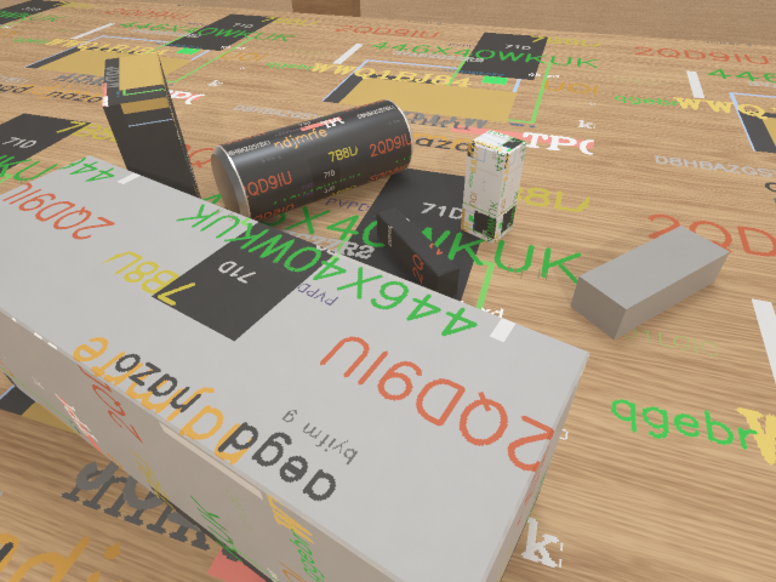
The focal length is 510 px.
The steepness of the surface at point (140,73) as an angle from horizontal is 0°.
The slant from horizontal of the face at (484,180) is 90°.
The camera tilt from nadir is 48°.
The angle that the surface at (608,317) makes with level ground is 90°.
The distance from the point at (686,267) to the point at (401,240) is 6 inches.
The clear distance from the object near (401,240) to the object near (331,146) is 2 inches.
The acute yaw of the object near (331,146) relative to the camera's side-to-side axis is 34°.
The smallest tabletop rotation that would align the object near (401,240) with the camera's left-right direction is 61°.
